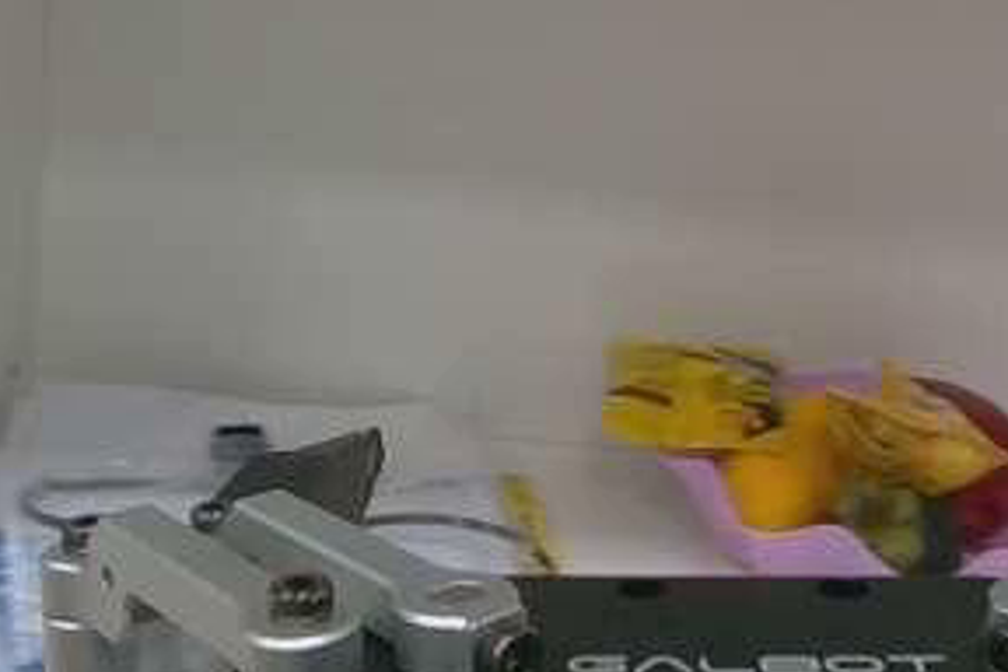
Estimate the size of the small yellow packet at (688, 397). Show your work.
Real size: about 8.2 cm
Opposite edges: (608, 392), (779, 404)
Size in pixels = sqrt((779 - 608)^2 + (404 - 392)^2) = 171 px
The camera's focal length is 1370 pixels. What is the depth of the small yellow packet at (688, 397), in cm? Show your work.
Depth = focal length * real size / size in pixels = 1370 * 8.2 / 171 = 65.7 cm
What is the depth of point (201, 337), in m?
0.733
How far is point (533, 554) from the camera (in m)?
0.593
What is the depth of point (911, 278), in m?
0.761
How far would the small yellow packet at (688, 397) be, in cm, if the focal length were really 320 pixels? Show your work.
Depth = focal length * real size / size in pixels = 320 * 8.2 / 171 = 15.3 cm
